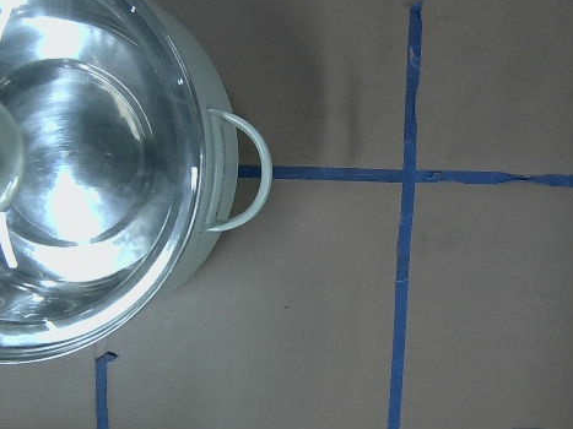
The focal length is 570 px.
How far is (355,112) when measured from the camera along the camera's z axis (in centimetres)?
44.0

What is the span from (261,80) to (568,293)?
0.970 ft

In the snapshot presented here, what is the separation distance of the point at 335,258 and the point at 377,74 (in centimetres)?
14.6

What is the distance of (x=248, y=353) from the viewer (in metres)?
0.46

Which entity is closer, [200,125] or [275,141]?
[200,125]

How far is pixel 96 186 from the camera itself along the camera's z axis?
403 millimetres

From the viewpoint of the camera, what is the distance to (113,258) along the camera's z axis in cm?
38.9

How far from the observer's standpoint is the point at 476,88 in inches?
17.07

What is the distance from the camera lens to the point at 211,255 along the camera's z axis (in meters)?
0.46

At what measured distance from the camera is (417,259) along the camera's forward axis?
0.45 meters

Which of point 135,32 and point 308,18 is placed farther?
point 308,18

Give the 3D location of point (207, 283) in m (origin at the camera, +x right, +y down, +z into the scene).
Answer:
(-0.063, 0.056, 0.459)

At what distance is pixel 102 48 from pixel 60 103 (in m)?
0.05

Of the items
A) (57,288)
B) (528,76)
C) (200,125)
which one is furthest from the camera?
(528,76)

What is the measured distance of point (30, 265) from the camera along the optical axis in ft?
1.28

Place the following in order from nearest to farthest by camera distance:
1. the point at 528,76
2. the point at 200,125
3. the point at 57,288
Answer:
the point at 200,125
the point at 57,288
the point at 528,76

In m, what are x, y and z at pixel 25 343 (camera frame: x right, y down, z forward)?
(-0.157, 0.078, 0.342)

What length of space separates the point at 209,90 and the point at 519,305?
29.4cm

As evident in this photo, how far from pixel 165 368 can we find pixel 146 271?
0.16 meters

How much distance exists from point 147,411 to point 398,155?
0.29 meters

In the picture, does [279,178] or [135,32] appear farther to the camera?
[279,178]

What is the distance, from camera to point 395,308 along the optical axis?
1.486 feet

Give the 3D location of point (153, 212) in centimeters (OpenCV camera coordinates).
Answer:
(-9.1, -0.1, 39.1)
